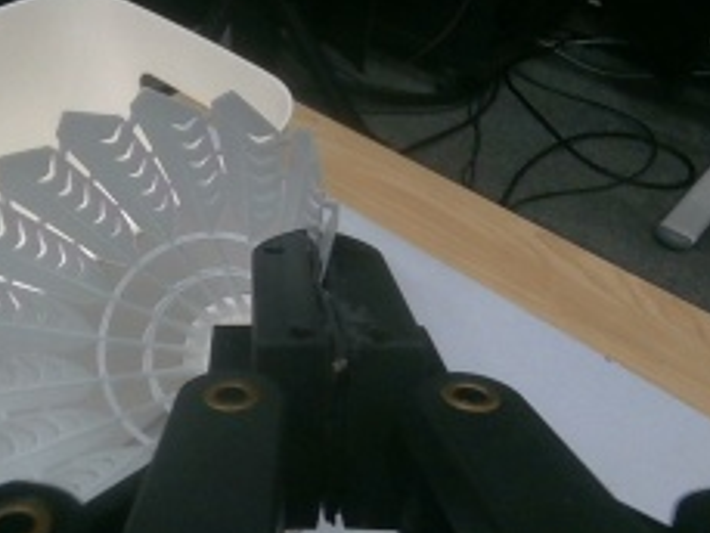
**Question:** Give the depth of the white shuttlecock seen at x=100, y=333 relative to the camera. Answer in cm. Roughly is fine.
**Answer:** Roughly 15 cm from the viewpoint.

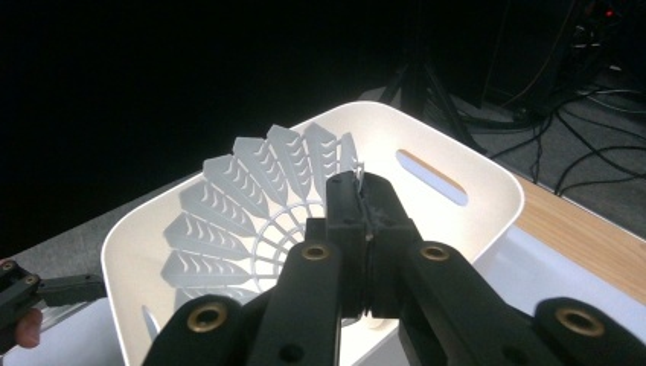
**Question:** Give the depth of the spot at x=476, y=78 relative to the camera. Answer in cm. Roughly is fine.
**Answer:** Roughly 138 cm from the viewpoint.

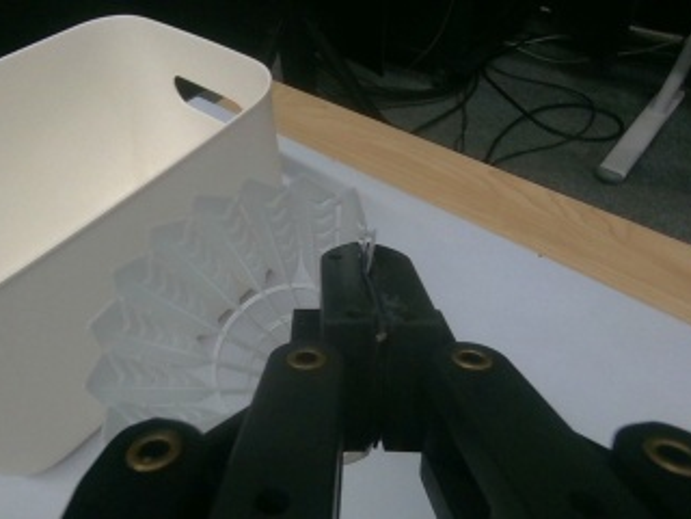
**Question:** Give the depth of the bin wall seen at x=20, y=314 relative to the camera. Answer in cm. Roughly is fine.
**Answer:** Roughly 19 cm from the viewpoint.

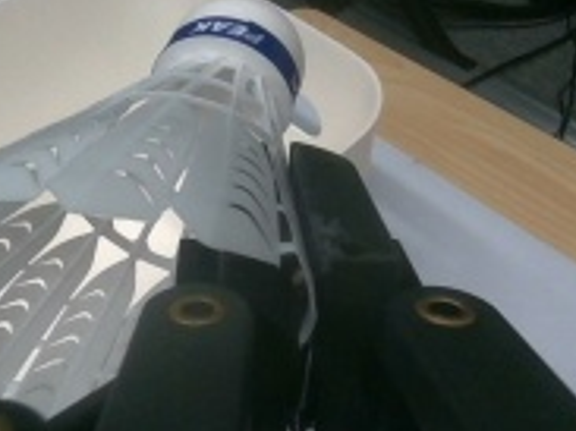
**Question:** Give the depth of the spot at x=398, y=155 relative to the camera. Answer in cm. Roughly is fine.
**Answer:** Roughly 44 cm from the viewpoint.

